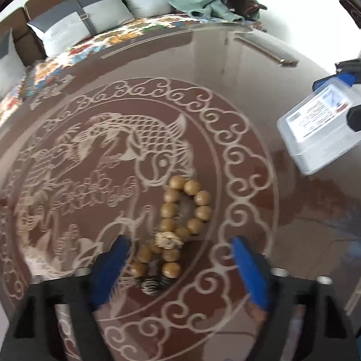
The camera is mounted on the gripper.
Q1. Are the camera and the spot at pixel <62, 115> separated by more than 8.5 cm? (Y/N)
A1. Y

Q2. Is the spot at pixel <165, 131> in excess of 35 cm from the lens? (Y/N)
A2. N

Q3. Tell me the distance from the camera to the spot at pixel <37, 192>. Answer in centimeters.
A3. about 14.5 cm

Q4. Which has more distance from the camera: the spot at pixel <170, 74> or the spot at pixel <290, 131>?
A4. the spot at pixel <170, 74>

